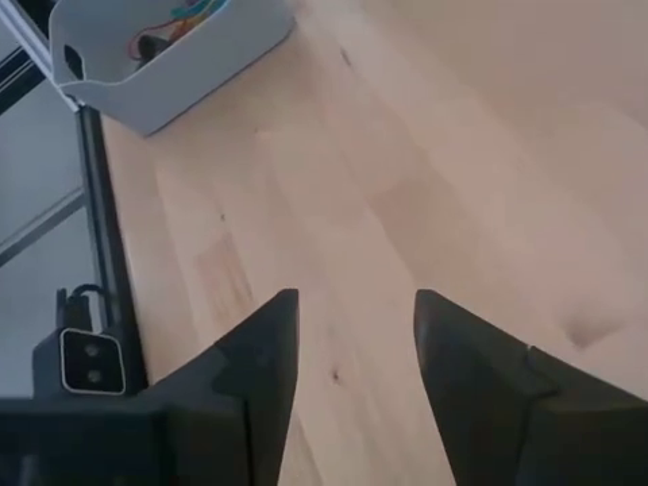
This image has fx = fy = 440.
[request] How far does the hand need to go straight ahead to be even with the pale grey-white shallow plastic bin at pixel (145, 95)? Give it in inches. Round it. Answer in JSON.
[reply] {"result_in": 11}
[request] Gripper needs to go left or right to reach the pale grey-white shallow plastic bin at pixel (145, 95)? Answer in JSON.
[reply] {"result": "left"}
